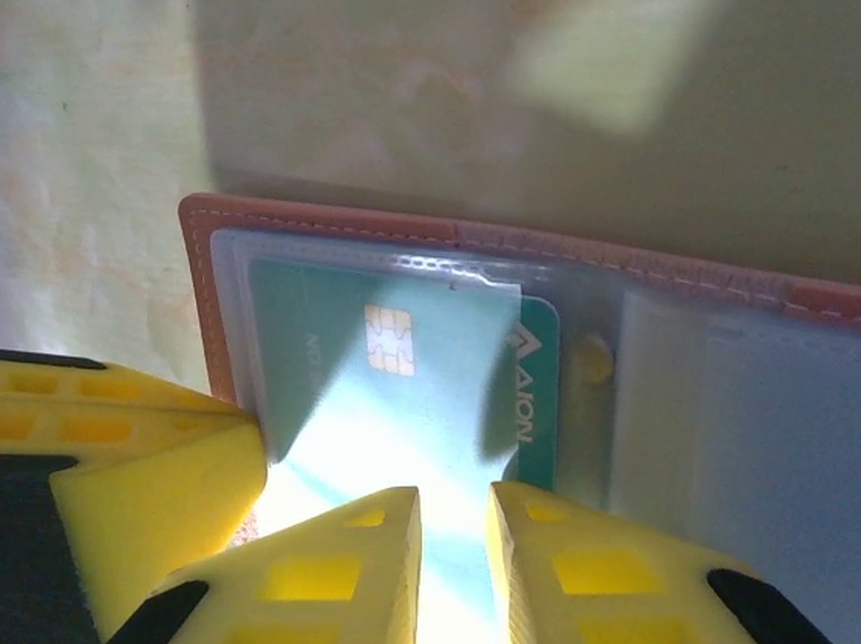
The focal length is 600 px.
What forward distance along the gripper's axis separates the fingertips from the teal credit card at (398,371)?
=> 1.3 cm
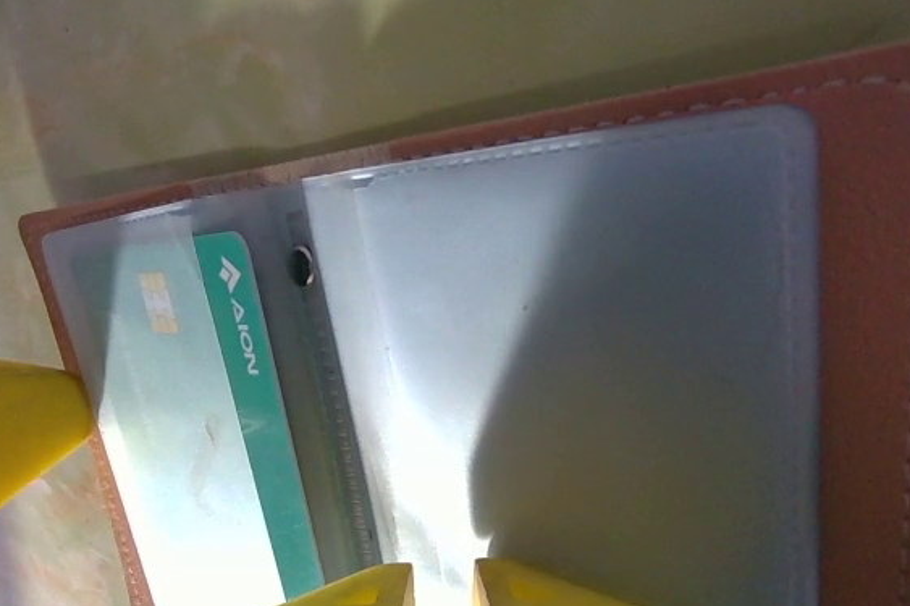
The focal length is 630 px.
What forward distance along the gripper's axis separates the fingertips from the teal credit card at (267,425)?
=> 2.4 cm
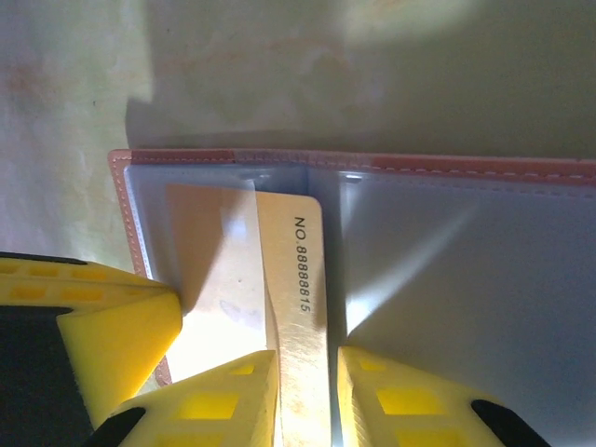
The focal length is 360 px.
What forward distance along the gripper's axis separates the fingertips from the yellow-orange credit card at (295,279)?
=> 0.6 cm
